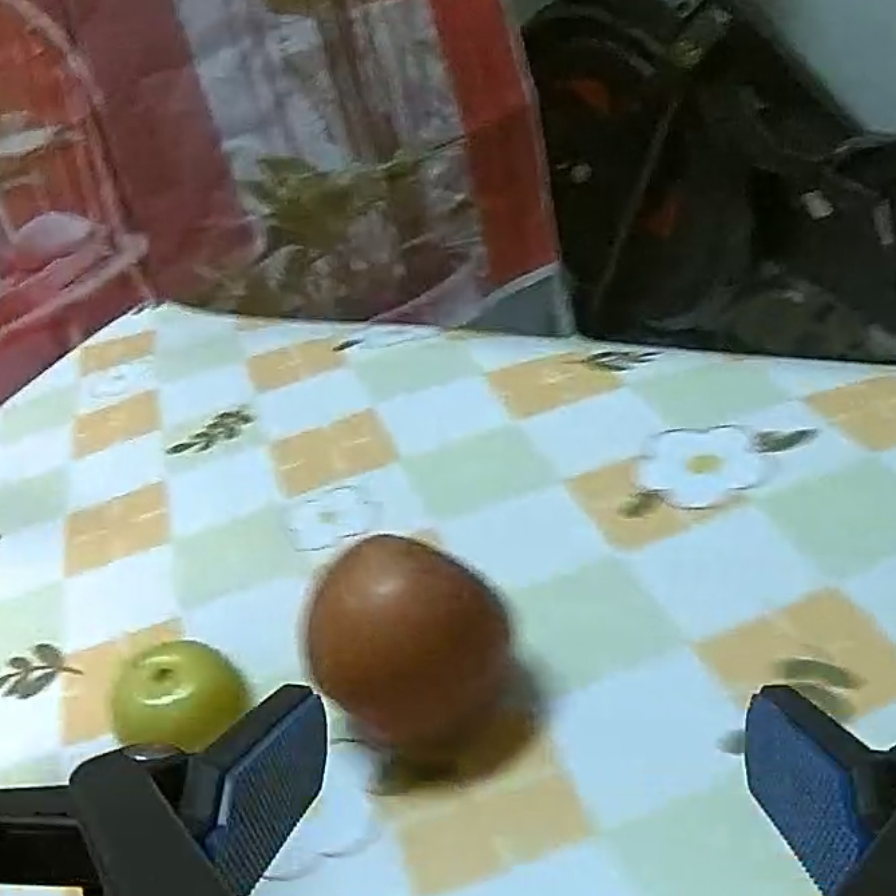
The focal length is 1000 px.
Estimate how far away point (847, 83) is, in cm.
121.5
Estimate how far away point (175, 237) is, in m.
0.964
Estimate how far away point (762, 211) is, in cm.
112.0
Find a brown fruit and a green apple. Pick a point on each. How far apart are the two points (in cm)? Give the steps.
Brown fruit: at (411, 634), depth ≈ 27.0 cm
Green apple: at (179, 694), depth ≈ 28.2 cm
Gap across the image ≈ 7.6 cm
Depth gap = 28.2 − 27.0 = 1.2 cm
Straight-line distance = √(gap across the image² + depth gap²) = √(7.6² + 1.2²) = 7.7 cm
